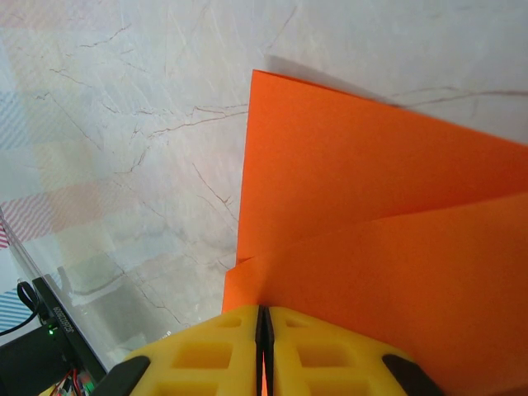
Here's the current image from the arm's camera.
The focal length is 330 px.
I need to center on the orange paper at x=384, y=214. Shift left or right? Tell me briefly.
Right, judging by the image.
